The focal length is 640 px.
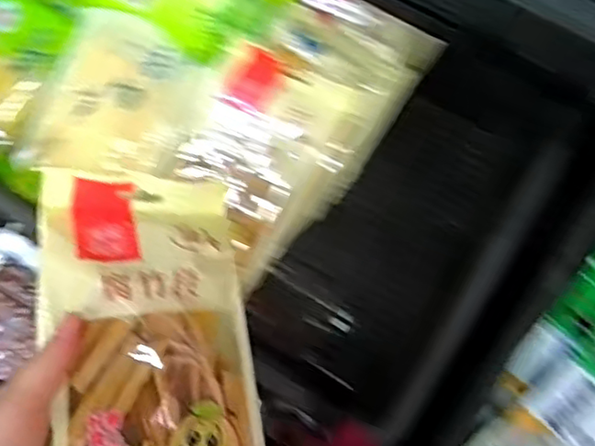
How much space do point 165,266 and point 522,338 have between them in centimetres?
31.9

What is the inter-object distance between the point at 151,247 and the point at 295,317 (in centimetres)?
44.6

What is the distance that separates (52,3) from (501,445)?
1.904ft

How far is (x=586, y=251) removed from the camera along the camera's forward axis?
1.760 feet

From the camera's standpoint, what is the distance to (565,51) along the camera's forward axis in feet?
1.579

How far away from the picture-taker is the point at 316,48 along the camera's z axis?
0.565 m

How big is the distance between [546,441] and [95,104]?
1.607 ft

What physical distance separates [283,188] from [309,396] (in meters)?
0.179

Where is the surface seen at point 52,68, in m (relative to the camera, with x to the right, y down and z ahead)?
(-0.244, -0.155, 0.617)

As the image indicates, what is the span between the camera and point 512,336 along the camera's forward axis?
1.750 feet

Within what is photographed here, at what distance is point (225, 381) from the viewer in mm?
367

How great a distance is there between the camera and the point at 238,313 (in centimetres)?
38.3

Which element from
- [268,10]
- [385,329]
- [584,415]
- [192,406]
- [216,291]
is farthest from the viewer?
[385,329]

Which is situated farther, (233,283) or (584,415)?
(584,415)

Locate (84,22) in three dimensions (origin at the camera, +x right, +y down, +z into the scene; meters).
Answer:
(-0.213, -0.200, 0.624)

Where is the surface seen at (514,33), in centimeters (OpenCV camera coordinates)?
(15.4, -13.6, 50.3)

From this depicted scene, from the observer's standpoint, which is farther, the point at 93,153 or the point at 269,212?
the point at 93,153

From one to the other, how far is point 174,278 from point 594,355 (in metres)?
0.339

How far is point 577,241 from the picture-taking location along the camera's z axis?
54.4 cm

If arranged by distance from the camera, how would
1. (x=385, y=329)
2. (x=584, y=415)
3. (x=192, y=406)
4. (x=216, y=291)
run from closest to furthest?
(x=192, y=406) < (x=216, y=291) < (x=584, y=415) < (x=385, y=329)

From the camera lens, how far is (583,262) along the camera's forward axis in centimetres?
53.5

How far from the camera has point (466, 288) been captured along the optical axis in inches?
21.38

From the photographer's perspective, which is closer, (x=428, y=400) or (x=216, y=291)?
(x=216, y=291)
